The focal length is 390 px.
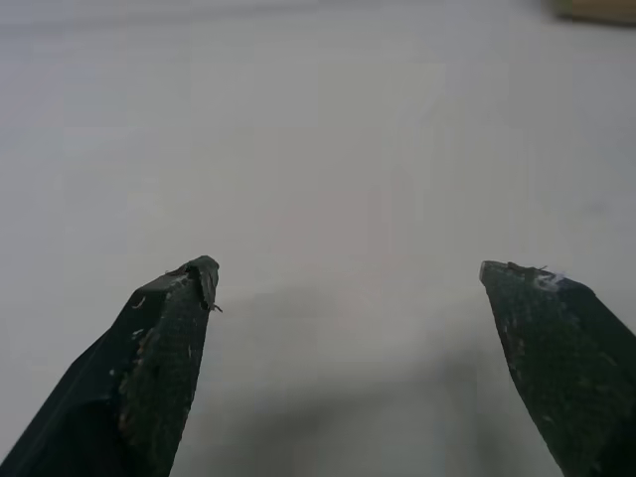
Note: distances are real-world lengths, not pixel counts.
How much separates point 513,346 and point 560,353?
1.6 centimetres

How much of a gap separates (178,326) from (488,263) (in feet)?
0.245

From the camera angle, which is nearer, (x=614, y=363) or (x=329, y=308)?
(x=614, y=363)

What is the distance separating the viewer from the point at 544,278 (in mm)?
78

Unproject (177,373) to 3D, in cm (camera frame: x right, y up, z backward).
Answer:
(-2.7, -2.5, -7.4)

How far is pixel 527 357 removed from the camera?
7.9cm

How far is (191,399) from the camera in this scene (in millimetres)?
82

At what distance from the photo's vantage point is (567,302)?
0.070m

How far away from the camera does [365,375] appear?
11.2cm

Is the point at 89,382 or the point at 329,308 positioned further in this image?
the point at 329,308

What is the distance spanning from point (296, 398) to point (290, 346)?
0.016 m

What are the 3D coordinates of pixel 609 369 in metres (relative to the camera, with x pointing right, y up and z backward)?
(0.045, -0.020, -0.060)

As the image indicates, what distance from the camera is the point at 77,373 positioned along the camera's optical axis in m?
0.061

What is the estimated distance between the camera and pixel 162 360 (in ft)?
0.225

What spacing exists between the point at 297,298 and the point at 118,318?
0.065 metres

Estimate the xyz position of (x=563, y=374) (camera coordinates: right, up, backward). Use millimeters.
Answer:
(43, -24, -69)

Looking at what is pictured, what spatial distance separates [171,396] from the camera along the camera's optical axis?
0.233 feet

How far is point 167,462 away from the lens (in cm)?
6.9

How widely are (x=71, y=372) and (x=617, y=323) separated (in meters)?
0.090
